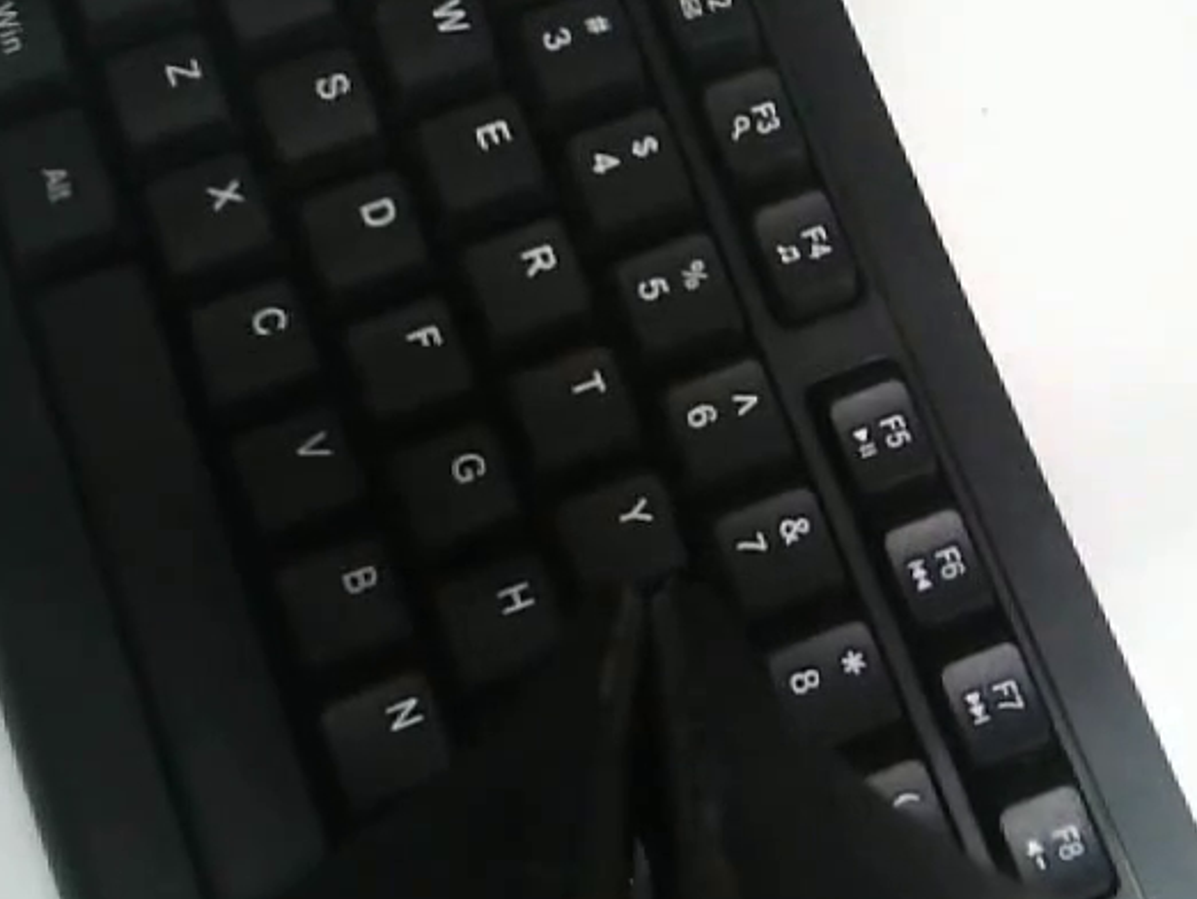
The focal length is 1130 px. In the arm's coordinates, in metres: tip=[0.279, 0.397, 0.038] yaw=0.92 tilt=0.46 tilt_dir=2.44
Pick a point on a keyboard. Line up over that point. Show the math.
Keyboard: at (400, 278)
Going straight down, the gripper lands at: (631, 682)
Offset right in the picture ~ -0.033 m
Offset up in the picture ~ 0.055 m
Picture right, in the arm's axes = (cos(yaw), sin(yaw)) = (cos(0.92), sin(0.92)) = (0.606, 0.796)
Picture up, in the arm's axes = (-sin(yaw), cos(yaw)) = (-0.796, 0.606)
Move = offset right * picture right + offset up * picture up = -0.033 * (0.606, 0.796) + 0.055 * (-0.796, 0.606) = (-0.064, 0.007) m
New position = tip + move = (0.279, 0.397) + (-0.064, 0.007) = (0.215, 0.404) m
Distance to move = sqrt((-0.064)**2 + 0.007**2) = 0.064 m
Lined up before the move (within 0.02 m)? 0.064 >= 0.02, so no
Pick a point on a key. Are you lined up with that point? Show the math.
Key: at (53, 193)
Going straight down, the gripper lands at: (631, 682)
Offset right in the picture ~ -0.082 m
Offset up in the picture ~ 0.067 m
Picture right, in the arm's axes = (cos(yaw), sin(yaw)) = (cos(0.92), sin(0.92)) = (0.606, 0.796)
Picture up, in the arm's axes = (-sin(yaw), cos(yaw)) = (-0.796, 0.606)
Move = offset right * picture right + offset up * picture up = -0.082 * (0.606, 0.796) + 0.067 * (-0.796, 0.606) = (-0.103, -0.025) m
New position = tip + move = (0.279, 0.397) + (-0.103, -0.025) = (0.176, 0.372) m
Distance to move = sqrt((-0.103)**2 + (-0.025)**2) = 0.106 m
Lined up (within 0.02 m)? 0.106 >= 0.02, so no
